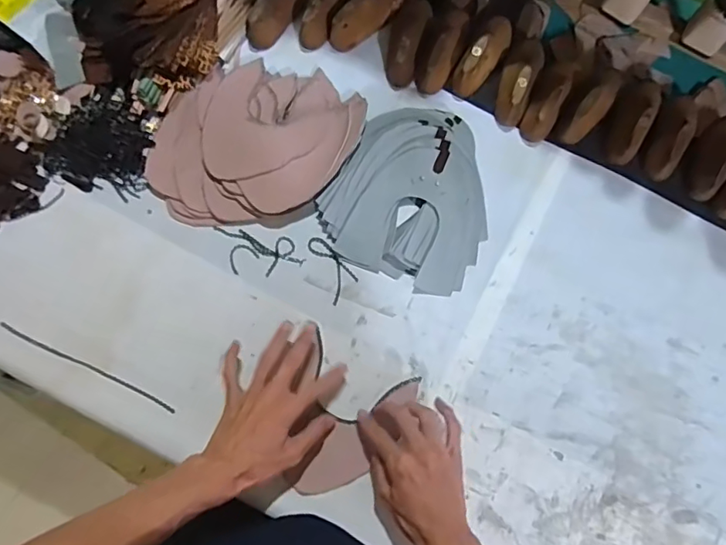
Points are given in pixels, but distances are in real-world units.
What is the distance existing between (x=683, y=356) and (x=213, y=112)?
26.52 inches

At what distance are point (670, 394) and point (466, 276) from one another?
284 mm

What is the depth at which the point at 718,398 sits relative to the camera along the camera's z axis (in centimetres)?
64.5

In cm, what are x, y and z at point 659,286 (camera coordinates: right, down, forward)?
(37.6, 1.8, 66.8)

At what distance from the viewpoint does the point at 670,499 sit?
61.7 centimetres

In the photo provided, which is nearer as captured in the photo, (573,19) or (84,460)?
(573,19)

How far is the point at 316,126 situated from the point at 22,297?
1.373 ft

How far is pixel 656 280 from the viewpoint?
66.9 cm

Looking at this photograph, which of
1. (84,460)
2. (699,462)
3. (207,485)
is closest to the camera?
(207,485)

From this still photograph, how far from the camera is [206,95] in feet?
2.318

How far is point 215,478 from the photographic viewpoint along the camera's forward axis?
19.56 inches

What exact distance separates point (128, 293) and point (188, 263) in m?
0.078

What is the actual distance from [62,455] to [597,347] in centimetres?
128.0

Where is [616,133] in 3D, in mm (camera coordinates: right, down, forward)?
(339, -185, 700)

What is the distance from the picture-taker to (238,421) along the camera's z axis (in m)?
0.546

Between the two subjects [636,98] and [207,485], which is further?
[636,98]

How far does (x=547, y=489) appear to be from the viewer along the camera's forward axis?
61.5 cm

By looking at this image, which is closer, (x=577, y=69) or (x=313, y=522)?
(x=313, y=522)

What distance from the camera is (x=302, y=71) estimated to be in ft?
2.432

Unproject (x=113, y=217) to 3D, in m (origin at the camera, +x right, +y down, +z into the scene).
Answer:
(-0.319, -0.071, 0.687)

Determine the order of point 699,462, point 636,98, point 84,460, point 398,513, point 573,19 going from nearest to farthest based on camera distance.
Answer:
point 398,513
point 699,462
point 636,98
point 573,19
point 84,460

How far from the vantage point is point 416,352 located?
2.144 feet

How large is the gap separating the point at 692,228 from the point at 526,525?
0.435 meters
